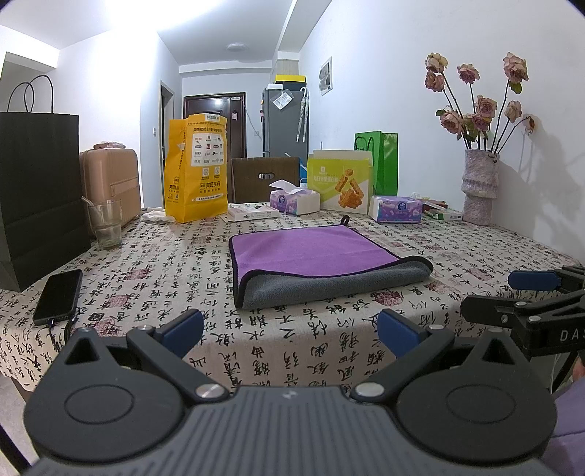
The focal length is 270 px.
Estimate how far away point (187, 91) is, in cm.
426.4
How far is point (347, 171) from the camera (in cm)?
81.1
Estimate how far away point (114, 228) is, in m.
0.535
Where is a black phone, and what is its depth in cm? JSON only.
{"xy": [68, 285], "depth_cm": 32.9}
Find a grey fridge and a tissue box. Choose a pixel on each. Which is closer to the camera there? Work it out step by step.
Grey fridge: at (281, 124), depth ≈ 321.9 cm
Tissue box: at (293, 200), depth ≈ 79.0 cm
Depths: 79.0 < 321.9
Closer to the camera: tissue box
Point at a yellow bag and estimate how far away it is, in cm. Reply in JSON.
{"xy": [196, 179], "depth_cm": 71.5}
